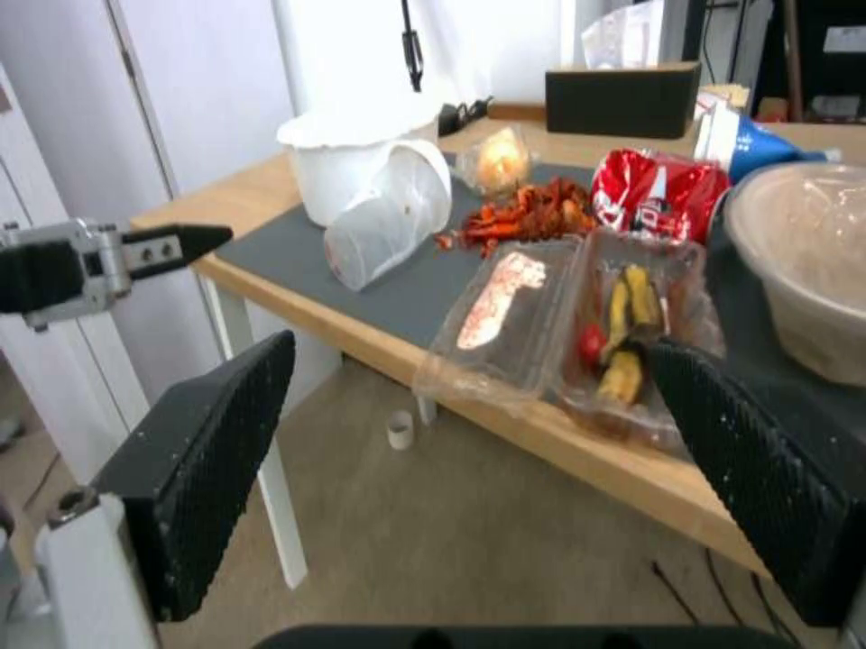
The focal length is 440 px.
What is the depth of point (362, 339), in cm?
39.0
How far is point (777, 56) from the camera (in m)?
2.243
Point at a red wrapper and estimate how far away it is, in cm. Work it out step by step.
Position in the image: (654, 195)
Edge pixels: (593, 182), (715, 207)
Size in the image = sqrt((715 - 593)^2 + (207 - 182)^2) = 125 px
Physical size ≈ 12.4 cm
Distance from the camera = focal length * physical size / size in the image = 440 * 12.4 / 125 = 43.6 cm
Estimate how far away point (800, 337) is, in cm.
27.5
